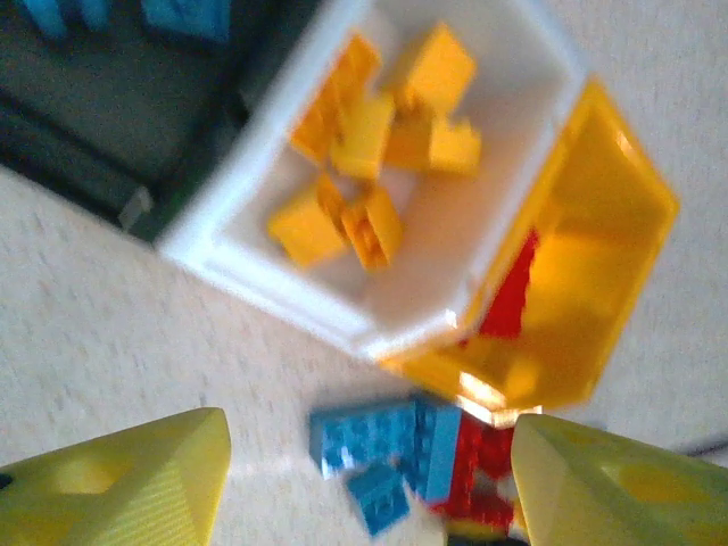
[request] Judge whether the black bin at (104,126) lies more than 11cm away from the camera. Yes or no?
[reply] Yes.
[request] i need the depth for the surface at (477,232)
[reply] 21.1cm, roughly.
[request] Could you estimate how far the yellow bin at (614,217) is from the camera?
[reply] 29.6cm or so.
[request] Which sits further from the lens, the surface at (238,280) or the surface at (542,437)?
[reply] The surface at (238,280) is the farther one.
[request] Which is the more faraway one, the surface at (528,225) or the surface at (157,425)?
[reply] It would be the surface at (528,225).
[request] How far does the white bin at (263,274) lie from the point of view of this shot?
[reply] I'd say 19.4cm.
